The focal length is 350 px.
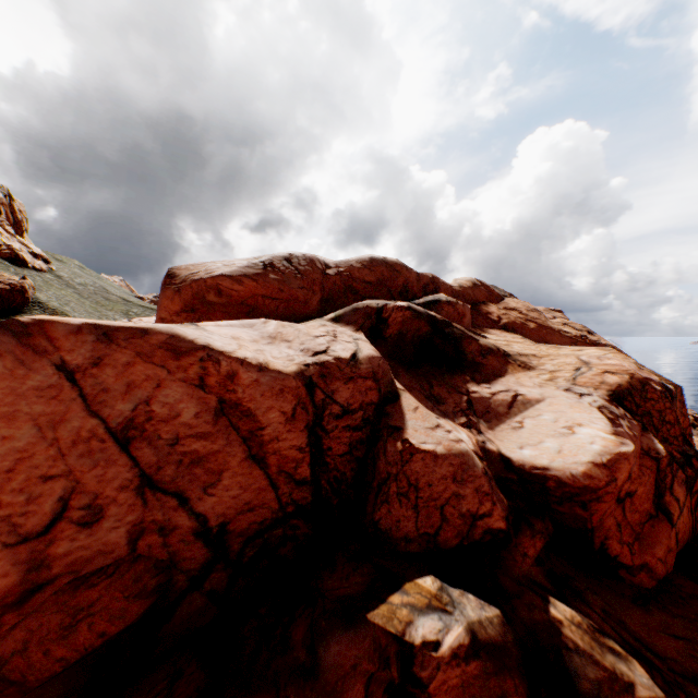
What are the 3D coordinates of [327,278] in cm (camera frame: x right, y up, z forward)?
(-157, 519, 2575)

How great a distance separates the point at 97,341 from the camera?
480 inches

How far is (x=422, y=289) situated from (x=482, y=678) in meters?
24.1

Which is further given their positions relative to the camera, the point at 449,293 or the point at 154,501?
the point at 449,293

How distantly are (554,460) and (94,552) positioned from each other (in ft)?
54.3

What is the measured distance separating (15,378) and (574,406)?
71.9ft

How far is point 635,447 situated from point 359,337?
1335 cm

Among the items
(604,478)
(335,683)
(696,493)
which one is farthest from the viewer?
(696,493)

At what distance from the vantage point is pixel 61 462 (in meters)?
10.6

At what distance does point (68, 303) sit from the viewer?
52.9 m

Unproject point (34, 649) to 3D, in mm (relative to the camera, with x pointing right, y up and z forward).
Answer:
(-8466, -8085, 9391)

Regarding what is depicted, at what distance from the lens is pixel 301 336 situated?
1817cm

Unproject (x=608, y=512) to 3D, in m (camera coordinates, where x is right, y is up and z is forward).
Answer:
(10.12, -6.37, 13.64)

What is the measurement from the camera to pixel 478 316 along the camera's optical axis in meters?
31.1

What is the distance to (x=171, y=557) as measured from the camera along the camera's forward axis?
12227mm

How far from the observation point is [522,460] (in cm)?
1467

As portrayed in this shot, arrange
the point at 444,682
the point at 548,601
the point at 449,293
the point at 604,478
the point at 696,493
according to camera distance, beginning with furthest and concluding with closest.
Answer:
the point at 449,293
the point at 696,493
the point at 604,478
the point at 548,601
the point at 444,682

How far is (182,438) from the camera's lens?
42.0ft

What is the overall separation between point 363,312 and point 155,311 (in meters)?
63.7

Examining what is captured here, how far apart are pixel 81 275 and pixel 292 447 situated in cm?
8044

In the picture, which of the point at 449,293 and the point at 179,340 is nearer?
the point at 179,340

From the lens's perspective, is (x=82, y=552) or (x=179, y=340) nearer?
(x=82, y=552)

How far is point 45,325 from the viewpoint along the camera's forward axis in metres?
11.4
